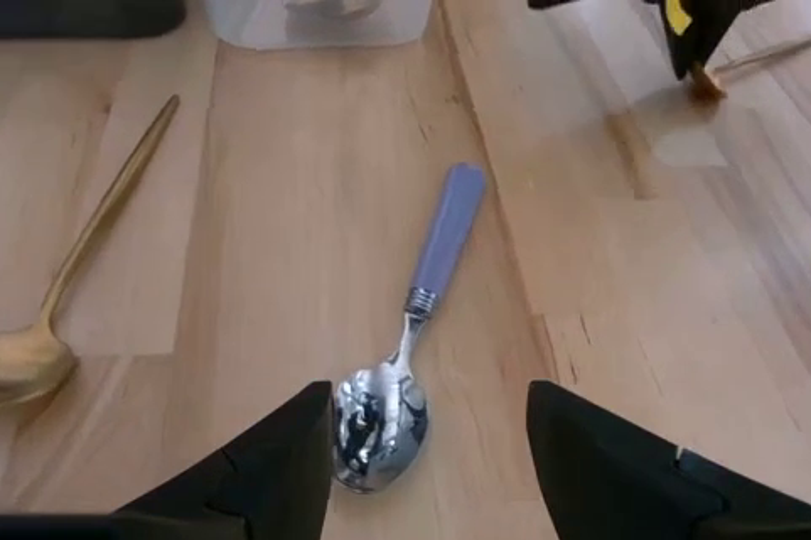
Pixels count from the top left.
Query: Give the depth of the gold spoon at (7, 368) relative to the camera. [centimeters] Leave out the unit.
Result: 18.2
Query: How far is the lavender handle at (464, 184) beyond where the jaws currently end, along the gripper axis (centimeters)? Leave out the unit.
Result: 16.0
Query: is it lined up with the lavender handle within 1.7 cm or not
Write 1 for yes and 0 for no.
Result: 0
Query: is the gold spoon at (7, 368) on the gripper's right side
Write 1 for yes and 0 for no.
Result: 0
